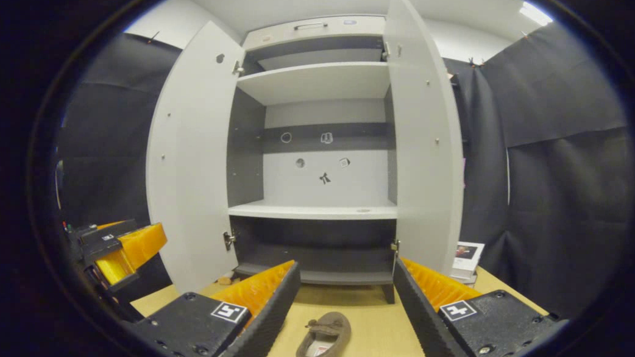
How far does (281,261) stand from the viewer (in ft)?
1.761

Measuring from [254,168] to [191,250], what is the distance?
41.7 cm

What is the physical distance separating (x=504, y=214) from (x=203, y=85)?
146.3 cm

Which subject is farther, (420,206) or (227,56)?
(227,56)

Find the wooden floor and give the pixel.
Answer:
[372,351]

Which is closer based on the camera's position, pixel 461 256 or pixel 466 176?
pixel 461 256

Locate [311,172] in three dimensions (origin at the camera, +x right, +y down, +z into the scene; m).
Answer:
(-0.022, -0.027, 0.738)

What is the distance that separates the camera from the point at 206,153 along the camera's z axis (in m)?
0.430

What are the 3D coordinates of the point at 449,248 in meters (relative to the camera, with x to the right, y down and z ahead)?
(0.140, 0.087, 0.163)

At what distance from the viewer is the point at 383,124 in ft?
2.228

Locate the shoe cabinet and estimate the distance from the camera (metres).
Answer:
(317, 144), 0.733 metres

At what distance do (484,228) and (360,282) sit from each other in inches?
35.70

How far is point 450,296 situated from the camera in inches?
2.81

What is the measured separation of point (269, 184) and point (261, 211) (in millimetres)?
298

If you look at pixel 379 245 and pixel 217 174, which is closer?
pixel 217 174

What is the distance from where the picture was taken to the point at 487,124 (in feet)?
2.462

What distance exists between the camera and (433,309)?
6.5cm

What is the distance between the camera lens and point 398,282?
0.399 feet

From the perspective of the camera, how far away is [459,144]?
0.163m
